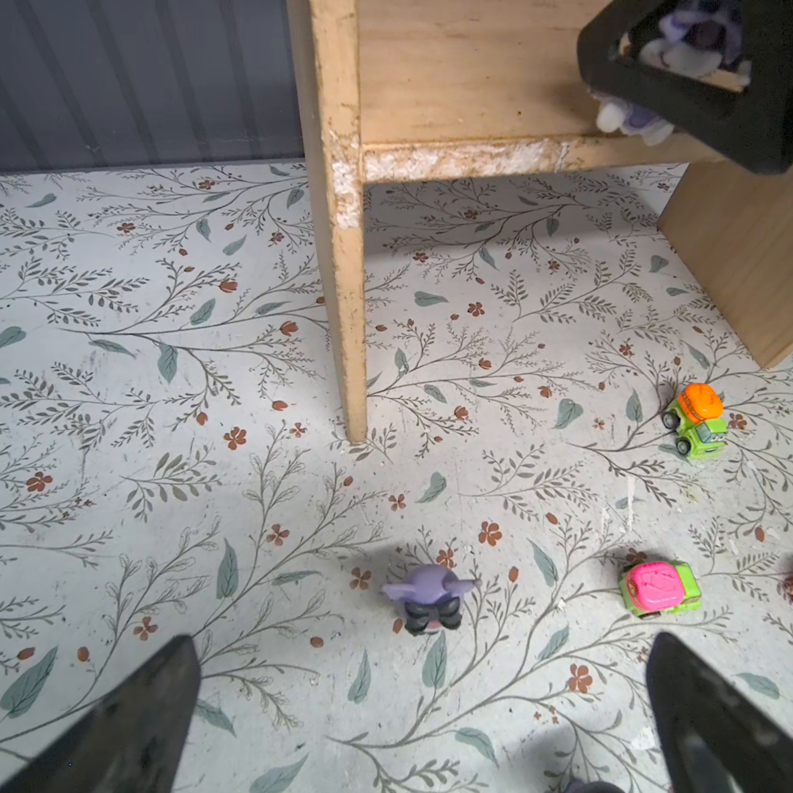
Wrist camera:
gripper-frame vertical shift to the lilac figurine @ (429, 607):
Down 4 inches.
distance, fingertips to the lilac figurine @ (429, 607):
6 inches.
